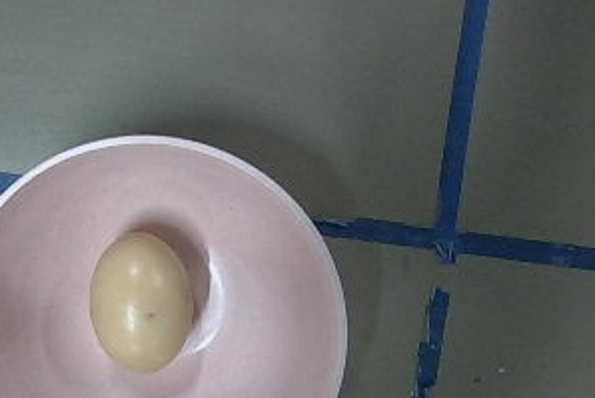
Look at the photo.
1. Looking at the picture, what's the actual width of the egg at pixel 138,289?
Looks like 4.0 cm.
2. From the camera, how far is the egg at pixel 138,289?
It's 36.1 cm away.
